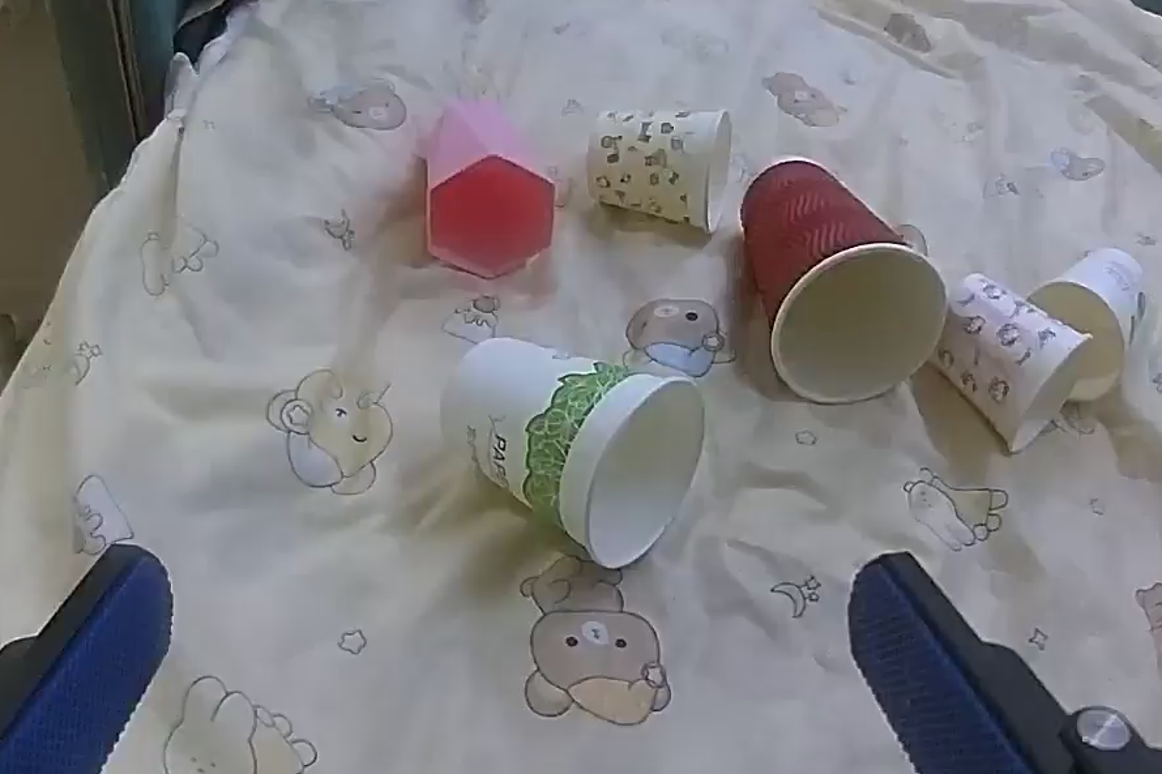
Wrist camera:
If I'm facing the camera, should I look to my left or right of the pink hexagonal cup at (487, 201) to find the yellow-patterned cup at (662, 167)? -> left
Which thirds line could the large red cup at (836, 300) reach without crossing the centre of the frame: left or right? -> right
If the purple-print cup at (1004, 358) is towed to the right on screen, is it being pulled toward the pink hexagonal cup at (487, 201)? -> no
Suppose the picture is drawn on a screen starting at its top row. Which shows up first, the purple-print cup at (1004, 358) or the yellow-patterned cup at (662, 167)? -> the yellow-patterned cup
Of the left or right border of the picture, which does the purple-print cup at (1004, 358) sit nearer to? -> right
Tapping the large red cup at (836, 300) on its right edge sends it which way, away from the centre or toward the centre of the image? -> toward the centre
